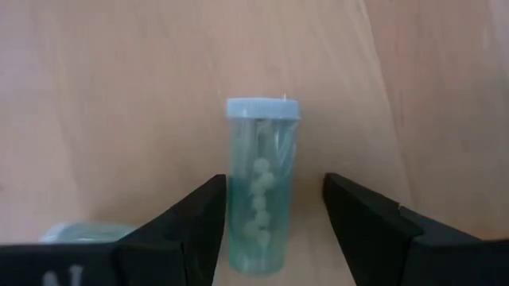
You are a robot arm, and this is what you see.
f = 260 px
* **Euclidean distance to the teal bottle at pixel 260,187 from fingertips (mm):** 9
